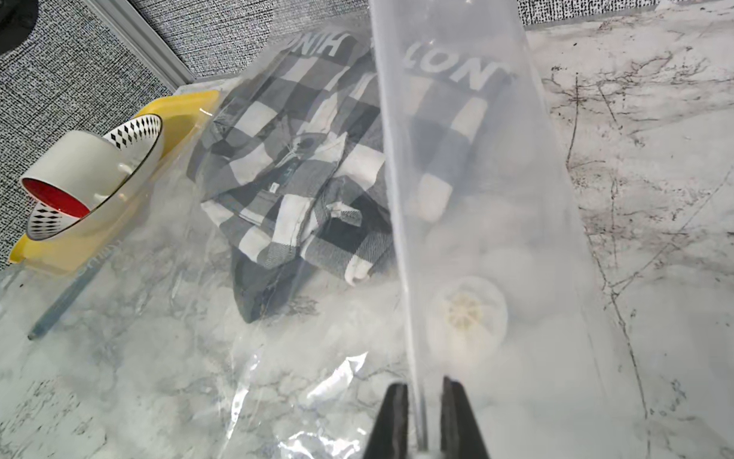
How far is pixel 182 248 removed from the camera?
0.476 m

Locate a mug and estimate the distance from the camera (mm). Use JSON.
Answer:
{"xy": [78, 167], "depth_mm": 540}

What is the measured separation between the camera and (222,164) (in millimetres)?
419

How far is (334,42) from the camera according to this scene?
43.2 centimetres

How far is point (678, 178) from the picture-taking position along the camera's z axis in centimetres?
23.5

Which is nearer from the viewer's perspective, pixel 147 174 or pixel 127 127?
pixel 147 174

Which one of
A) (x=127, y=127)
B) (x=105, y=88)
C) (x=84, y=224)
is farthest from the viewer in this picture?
(x=105, y=88)

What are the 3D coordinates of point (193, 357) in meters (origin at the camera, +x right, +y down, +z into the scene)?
(-0.141, 0.097, 0.377)

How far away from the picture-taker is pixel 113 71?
75.1cm

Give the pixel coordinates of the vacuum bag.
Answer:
(426, 81)

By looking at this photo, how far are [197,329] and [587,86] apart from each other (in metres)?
0.395

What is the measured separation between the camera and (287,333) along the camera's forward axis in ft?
1.104

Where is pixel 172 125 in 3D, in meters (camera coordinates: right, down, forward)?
(-0.294, -0.155, 0.659)

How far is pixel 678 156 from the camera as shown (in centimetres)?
24.2

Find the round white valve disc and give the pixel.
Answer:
(466, 314)

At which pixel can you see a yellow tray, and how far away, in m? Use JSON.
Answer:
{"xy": [178, 106], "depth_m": 0.700}

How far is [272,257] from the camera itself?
1.050ft

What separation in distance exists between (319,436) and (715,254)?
0.856ft

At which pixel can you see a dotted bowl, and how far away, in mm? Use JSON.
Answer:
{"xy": [52, 219], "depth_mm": 595}

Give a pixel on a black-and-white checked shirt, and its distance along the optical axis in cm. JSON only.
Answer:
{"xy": [302, 161], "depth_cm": 35.9}

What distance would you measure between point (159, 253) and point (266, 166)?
0.630 ft

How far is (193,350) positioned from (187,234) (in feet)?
0.493

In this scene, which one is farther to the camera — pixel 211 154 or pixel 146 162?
pixel 146 162
